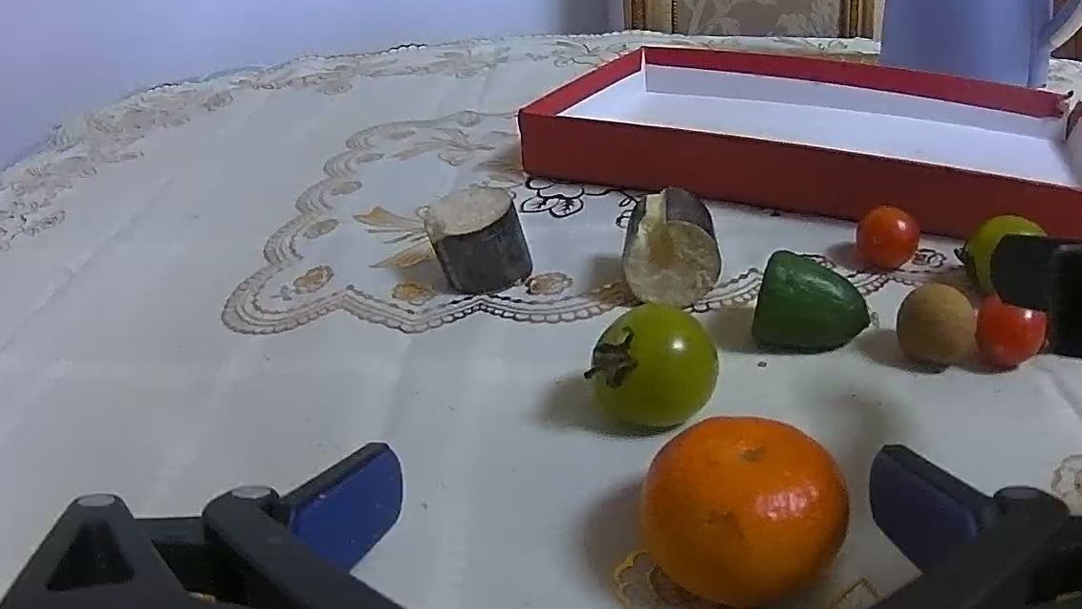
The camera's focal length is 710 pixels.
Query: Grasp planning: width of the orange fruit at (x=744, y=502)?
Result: around 44 millimetres
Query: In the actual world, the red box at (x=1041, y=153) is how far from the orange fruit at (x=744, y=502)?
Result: around 378 millimetres
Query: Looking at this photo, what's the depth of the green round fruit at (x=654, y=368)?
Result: around 183 millimetres
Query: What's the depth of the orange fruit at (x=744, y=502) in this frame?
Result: around 133 millimetres
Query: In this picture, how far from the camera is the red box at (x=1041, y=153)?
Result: around 400 millimetres
